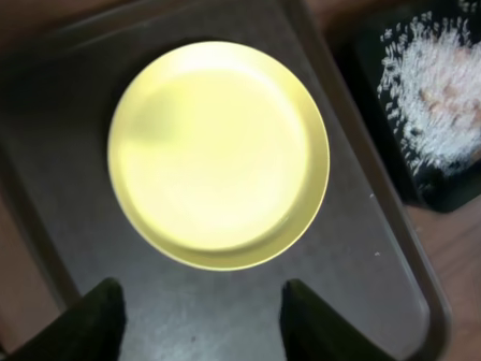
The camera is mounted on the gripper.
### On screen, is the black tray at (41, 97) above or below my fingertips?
Above.

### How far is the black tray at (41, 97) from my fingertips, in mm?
238 mm.

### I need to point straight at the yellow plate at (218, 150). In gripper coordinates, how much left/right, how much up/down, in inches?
0.7 in to the right, 1.7 in down.

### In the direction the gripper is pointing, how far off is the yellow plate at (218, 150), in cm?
21.1 cm.

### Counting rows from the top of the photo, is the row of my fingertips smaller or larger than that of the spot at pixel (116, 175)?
Larger.

